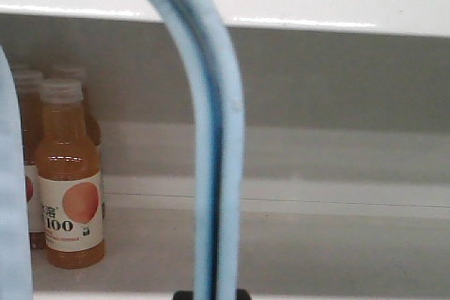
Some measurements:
Q: Considering only horizontal position, should the orange juice bottle located at (69, 180) be moved right or left to be centred in the frame?
A: right
Q: Is the orange juice bottle located at (69, 180) under 1 inch wide? Reply YES or NO.
A: NO
